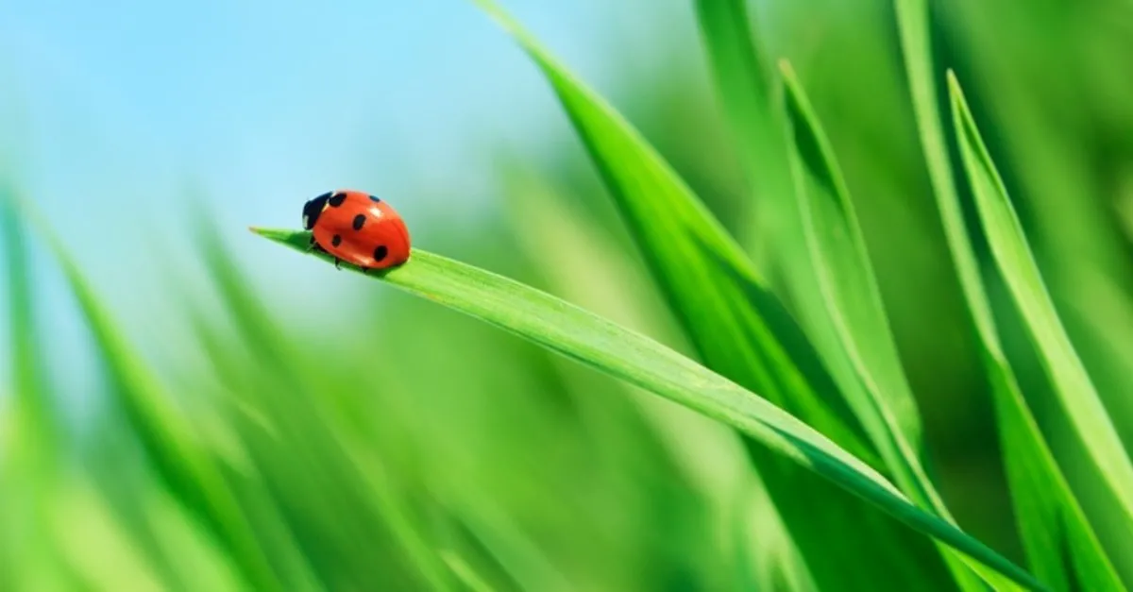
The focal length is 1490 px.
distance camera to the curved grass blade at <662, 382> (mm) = 91
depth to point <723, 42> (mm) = 101
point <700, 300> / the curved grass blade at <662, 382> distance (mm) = 13
